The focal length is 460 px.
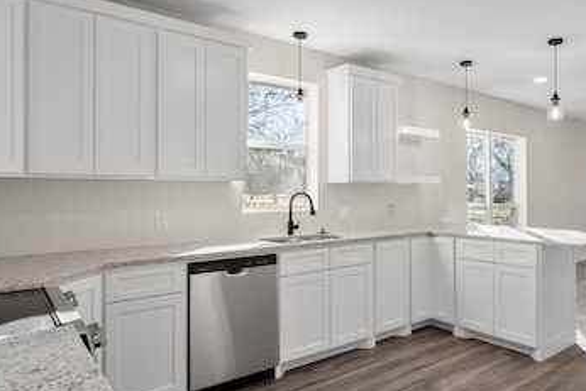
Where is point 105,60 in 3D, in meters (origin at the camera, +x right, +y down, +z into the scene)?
(-1.06, -0.79, 2.89)

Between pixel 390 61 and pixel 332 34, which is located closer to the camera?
pixel 332 34

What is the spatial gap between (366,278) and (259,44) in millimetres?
2078

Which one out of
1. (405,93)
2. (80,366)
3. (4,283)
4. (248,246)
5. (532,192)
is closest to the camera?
(80,366)

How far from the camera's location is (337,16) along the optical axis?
3315mm

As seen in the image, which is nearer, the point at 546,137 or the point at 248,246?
the point at 248,246

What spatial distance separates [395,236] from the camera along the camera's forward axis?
150 inches

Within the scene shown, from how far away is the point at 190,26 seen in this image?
10.3ft

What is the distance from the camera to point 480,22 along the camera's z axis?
10.8 feet

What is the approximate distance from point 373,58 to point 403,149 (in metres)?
1.05

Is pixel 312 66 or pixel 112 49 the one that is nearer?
pixel 112 49

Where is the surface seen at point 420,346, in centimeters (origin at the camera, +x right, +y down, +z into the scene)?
(107, 124, 370)

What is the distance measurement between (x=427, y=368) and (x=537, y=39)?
9.08 feet

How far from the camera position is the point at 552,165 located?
669cm

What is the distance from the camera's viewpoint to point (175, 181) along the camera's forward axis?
11.3 ft

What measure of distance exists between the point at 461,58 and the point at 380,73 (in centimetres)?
81

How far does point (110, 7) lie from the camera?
9.48ft

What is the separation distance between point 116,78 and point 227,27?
1104 mm

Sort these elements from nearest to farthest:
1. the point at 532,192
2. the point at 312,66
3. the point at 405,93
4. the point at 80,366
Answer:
the point at 80,366
the point at 312,66
the point at 405,93
the point at 532,192

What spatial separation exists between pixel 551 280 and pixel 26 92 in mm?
3648

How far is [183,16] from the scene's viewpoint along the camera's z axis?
3.47 metres

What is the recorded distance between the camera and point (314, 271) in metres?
3.37

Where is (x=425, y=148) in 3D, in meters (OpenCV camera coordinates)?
(1.51, -0.53, 5.02)
